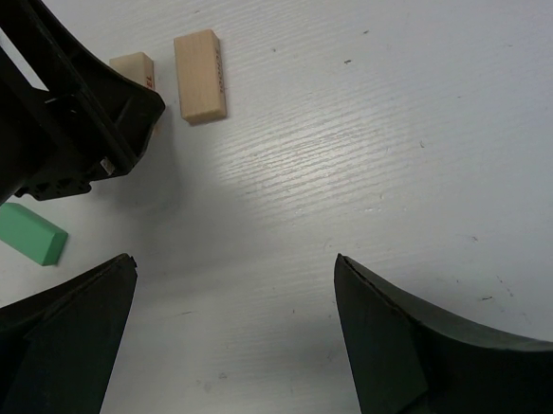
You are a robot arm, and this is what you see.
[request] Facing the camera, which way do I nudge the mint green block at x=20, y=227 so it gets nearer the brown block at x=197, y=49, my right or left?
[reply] Left
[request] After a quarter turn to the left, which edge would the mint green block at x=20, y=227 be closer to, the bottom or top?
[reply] Bottom
